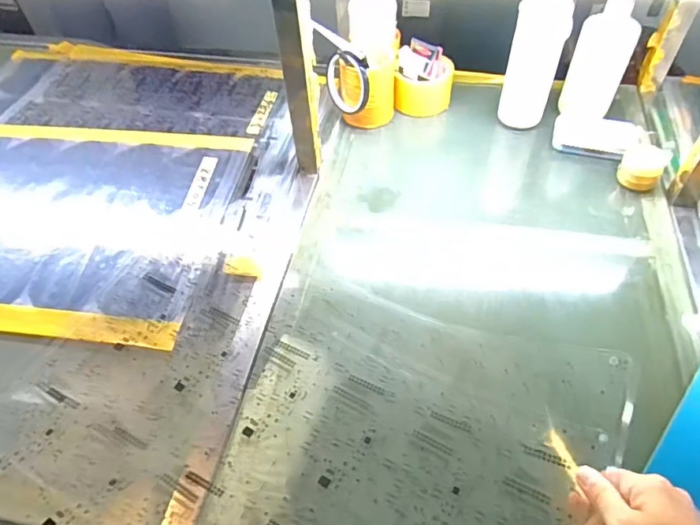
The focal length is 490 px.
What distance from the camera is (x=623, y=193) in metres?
0.660

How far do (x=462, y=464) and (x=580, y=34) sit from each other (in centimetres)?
58.5

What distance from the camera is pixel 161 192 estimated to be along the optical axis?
2.213 ft

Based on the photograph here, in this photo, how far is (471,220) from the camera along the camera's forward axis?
2.155 feet

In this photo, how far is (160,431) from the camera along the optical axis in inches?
19.12

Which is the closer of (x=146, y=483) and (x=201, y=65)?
(x=146, y=483)

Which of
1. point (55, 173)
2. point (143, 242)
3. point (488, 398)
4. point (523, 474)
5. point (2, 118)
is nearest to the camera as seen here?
point (523, 474)

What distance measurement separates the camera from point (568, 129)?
72.1cm

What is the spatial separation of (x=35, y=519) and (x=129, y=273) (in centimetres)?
27.2

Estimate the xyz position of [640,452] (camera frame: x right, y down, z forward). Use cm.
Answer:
(27.1, 17.7, 45.9)

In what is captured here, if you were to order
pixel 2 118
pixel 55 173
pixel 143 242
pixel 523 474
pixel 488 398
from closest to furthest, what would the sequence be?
pixel 523 474 < pixel 488 398 < pixel 143 242 < pixel 55 173 < pixel 2 118

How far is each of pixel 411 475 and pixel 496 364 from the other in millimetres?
138

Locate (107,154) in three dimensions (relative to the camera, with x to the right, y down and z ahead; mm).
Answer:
(-359, -161, 729)

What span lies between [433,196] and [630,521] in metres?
0.446

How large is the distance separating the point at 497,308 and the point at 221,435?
12.82 inches

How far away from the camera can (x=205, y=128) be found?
0.766 meters

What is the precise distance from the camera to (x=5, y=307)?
57.9 cm

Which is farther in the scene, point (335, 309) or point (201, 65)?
point (201, 65)

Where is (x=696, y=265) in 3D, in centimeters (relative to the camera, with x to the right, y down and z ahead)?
(40.9, 0.3, 58.2)

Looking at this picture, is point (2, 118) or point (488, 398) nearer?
point (488, 398)

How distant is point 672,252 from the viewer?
0.596 m

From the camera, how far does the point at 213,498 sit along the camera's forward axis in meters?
0.447

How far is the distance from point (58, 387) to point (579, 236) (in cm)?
62.4
